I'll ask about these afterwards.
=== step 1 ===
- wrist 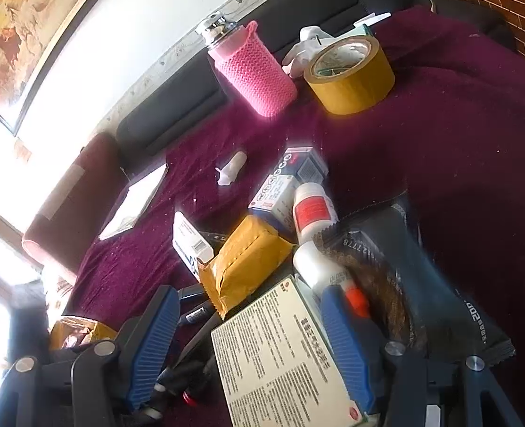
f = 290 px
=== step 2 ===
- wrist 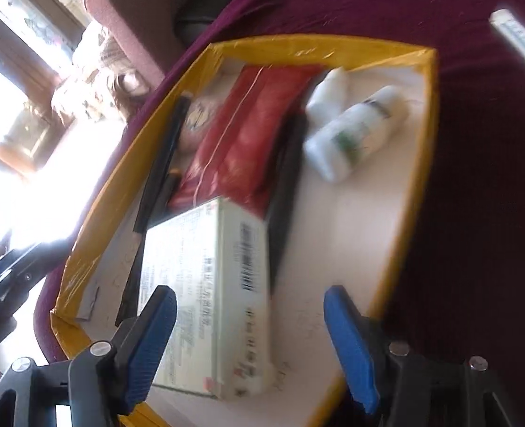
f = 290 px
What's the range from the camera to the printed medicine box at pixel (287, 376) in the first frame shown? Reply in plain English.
The camera is 0.132 m from the printed medicine box at pixel (287, 376) in the first frame shown.
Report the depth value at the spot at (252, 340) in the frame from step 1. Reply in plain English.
Estimated at 0.161 m.
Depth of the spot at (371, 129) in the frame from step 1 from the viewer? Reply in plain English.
Depth: 0.280 m.
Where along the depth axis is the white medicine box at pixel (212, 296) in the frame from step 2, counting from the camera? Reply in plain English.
0.125 m or so.
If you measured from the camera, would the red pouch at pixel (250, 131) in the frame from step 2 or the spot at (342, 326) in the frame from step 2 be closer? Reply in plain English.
Should be the spot at (342, 326) in the frame from step 2.
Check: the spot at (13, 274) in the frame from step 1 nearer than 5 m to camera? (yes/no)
yes
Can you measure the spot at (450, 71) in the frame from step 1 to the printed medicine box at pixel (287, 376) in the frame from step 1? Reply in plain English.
The distance is about 0.327 m.
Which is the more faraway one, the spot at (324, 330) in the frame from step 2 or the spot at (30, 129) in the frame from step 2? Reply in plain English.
Probably the spot at (30, 129) in the frame from step 2.
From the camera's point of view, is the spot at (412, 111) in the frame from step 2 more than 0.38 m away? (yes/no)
no
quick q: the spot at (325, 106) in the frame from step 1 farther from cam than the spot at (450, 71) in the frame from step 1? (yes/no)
yes
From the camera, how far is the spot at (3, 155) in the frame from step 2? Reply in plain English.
Depth: 1.911 m.
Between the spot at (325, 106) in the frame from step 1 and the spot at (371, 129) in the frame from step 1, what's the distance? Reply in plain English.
Roughly 0.098 m.
